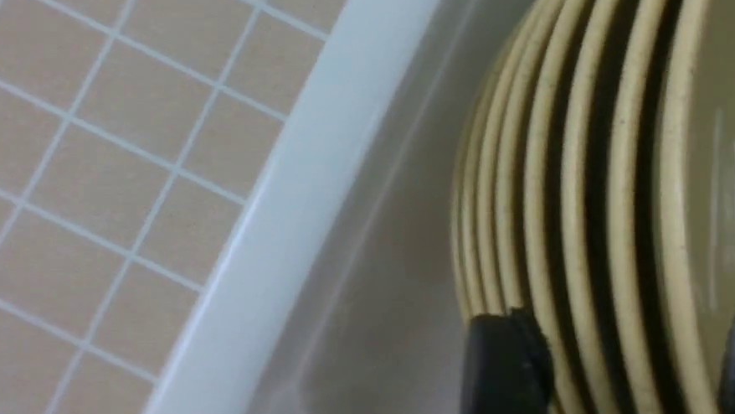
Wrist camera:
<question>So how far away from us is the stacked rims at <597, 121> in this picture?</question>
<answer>The depth is 132 millimetres.</answer>
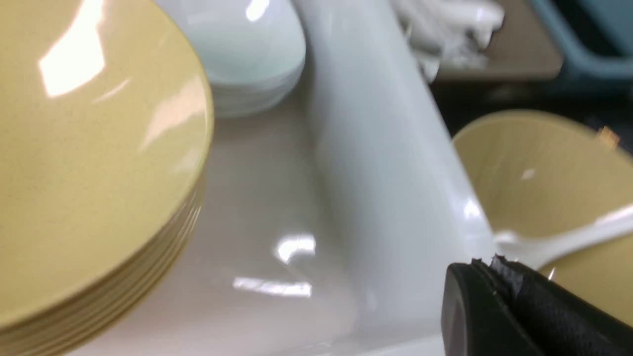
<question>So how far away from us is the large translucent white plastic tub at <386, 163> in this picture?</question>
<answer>The depth is 291 millimetres.</answer>
